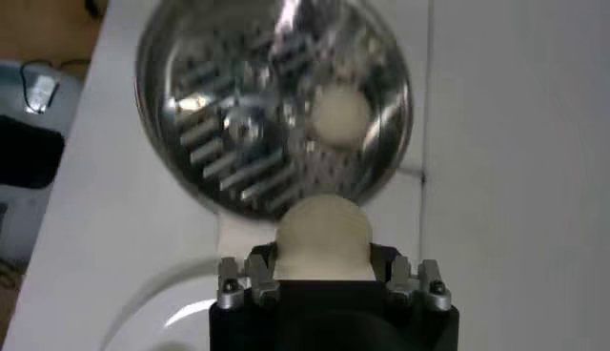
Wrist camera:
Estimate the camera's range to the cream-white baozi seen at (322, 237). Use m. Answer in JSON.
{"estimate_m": 0.216}
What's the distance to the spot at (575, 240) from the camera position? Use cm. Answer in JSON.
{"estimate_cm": 67.6}
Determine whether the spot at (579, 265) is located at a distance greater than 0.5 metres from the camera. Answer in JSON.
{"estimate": true}
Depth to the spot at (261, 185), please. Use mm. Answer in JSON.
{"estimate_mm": 371}
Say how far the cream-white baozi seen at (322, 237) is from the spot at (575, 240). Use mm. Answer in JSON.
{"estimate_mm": 741}
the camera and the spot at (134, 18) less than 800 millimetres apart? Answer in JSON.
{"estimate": true}
